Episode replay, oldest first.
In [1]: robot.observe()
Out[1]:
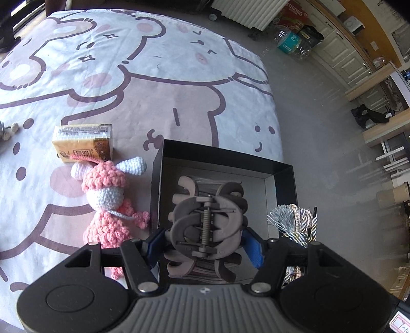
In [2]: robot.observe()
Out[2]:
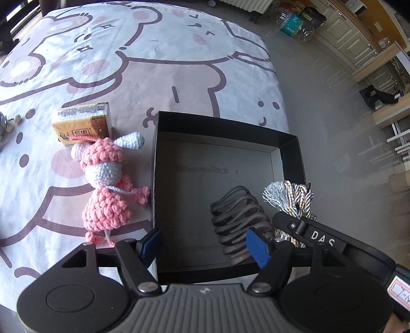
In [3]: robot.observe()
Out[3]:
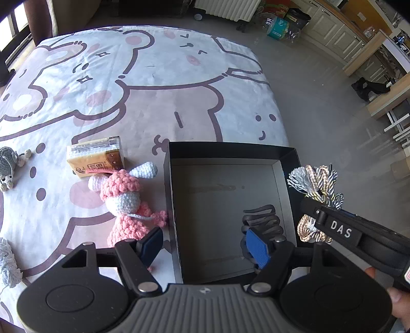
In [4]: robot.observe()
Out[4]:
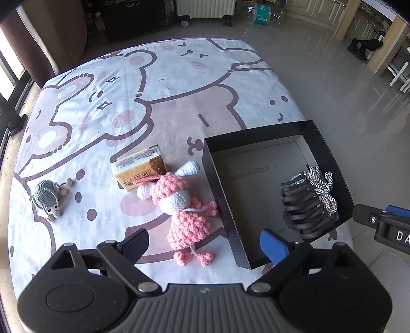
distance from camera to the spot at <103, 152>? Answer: 12.4 inches.
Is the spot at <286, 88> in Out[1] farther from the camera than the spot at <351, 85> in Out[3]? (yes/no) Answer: No.
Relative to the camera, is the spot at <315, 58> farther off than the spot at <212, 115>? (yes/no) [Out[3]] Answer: Yes.
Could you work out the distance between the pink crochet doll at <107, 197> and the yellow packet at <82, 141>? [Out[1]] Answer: 2.8 inches.
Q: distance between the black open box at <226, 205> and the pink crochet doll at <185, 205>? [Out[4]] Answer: 2.2 inches.
